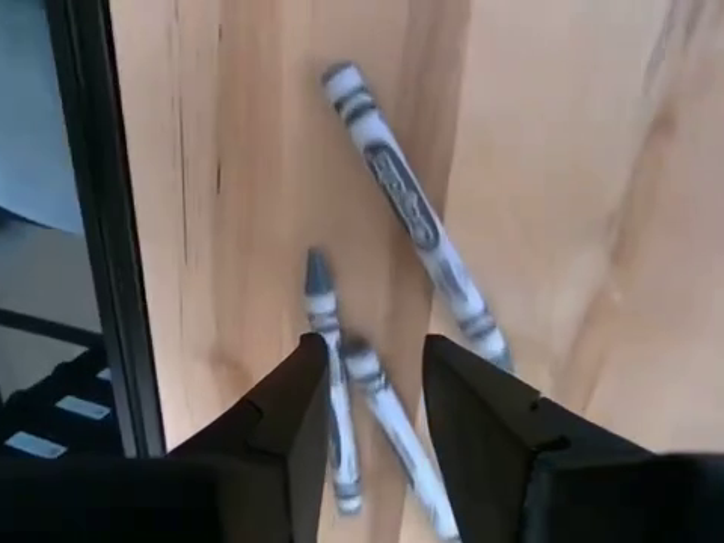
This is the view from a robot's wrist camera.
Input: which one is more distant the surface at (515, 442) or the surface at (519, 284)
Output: The surface at (519, 284), by depth.
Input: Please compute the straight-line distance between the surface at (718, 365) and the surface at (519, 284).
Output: That's roughly 1.9 in.
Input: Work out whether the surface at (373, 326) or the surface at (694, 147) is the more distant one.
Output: The surface at (373, 326) is the more distant one.
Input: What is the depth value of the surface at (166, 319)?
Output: 6.4 in or so.
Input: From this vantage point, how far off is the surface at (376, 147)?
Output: That's 4.6 in.
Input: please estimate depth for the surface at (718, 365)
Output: 4.6 in.
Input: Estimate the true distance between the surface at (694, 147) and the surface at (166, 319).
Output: Somewhere around 6.0 in.
